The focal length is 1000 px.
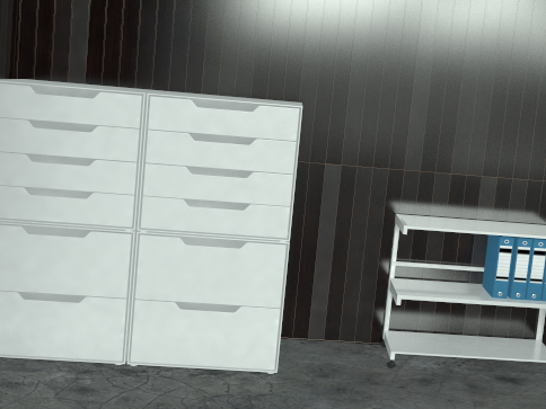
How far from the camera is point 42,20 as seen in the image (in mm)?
4768

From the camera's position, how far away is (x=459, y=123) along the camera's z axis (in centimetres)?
478

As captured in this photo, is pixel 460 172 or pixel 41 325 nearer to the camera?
pixel 41 325

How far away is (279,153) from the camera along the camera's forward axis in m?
4.22

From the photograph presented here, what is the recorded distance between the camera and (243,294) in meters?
4.33

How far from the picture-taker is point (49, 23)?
15.6 ft

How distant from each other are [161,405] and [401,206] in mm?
1588

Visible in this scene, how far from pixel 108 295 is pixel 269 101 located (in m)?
1.07

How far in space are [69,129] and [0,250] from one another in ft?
2.47

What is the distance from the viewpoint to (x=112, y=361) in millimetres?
4413

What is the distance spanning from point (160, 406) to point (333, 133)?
1.60 meters

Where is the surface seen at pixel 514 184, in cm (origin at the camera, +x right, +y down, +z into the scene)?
(119, -10, 482)

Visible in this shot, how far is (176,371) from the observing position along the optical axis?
4.35 metres

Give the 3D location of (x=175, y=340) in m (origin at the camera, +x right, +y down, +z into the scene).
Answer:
(-0.41, 0.58, 4.37)

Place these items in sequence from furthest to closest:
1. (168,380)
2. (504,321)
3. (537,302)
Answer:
(504,321) > (537,302) > (168,380)

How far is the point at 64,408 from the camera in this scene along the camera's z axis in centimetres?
383

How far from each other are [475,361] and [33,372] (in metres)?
2.02

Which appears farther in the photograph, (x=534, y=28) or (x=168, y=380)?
(x=534, y=28)

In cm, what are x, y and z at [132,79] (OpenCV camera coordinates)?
(-65, -59, 479)

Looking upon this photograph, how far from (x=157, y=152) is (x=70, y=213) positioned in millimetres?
441

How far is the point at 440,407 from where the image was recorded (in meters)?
4.06

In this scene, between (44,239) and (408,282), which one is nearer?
(44,239)

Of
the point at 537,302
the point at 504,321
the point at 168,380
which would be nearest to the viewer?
the point at 168,380
